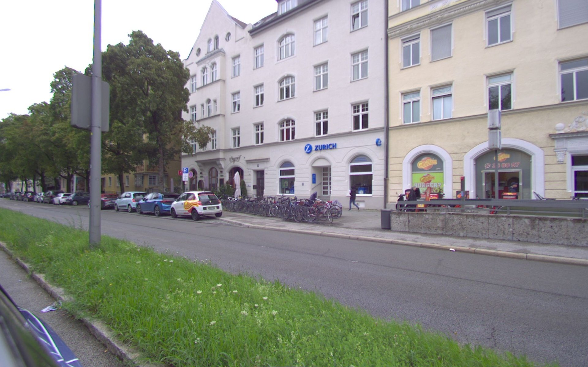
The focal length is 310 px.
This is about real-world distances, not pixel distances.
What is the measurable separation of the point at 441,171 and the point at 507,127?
381cm

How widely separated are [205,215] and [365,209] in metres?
10.5

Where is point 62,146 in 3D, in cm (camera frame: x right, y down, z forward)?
(-2669, -417, 3586)

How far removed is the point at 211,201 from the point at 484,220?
12.9m

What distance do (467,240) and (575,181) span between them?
31.6 feet

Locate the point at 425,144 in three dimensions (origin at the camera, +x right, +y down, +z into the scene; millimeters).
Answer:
(8116, -2214, 18215)

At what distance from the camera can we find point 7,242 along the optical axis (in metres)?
7.83

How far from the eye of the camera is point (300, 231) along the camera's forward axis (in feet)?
38.1

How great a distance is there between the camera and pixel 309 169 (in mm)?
24025

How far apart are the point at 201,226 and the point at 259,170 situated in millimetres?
14036

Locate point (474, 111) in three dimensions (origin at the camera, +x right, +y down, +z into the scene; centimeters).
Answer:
(1007, -378, 1659)

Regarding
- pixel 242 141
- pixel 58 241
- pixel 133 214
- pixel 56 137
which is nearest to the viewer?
pixel 58 241

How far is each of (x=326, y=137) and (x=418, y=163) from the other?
6994 mm

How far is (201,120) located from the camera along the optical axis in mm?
33441

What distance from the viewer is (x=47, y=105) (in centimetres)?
3961

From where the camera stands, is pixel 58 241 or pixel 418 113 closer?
pixel 58 241

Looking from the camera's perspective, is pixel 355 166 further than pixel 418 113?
Yes

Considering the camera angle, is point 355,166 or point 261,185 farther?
point 261,185

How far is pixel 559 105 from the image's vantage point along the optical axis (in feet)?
46.8

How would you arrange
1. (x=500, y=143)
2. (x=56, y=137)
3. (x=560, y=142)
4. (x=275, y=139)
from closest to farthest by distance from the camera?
(x=500, y=143)
(x=560, y=142)
(x=275, y=139)
(x=56, y=137)

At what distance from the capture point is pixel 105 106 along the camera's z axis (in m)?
6.25

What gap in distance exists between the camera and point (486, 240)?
8841mm

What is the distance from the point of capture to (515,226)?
28.3 feet
